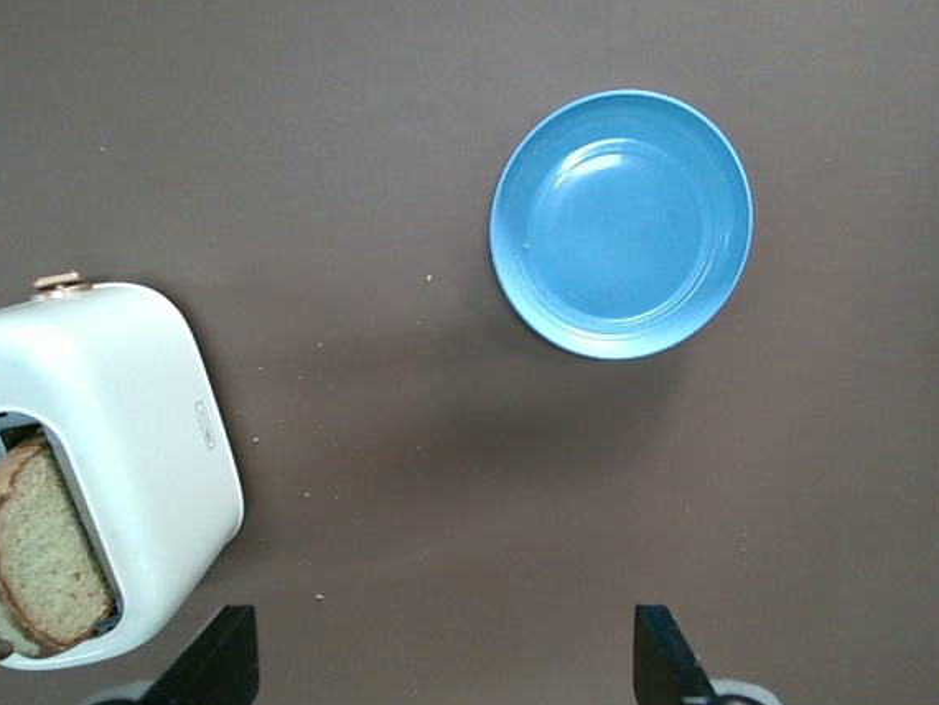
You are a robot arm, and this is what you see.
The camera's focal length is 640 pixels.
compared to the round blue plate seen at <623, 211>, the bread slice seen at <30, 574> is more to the left in this shot.
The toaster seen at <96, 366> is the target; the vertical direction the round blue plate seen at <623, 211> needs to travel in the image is down.
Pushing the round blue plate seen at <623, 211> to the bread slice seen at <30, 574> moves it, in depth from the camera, closer
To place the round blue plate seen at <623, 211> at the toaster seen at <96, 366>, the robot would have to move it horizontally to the left in the image.
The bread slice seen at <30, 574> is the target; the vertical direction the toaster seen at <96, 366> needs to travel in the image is down.
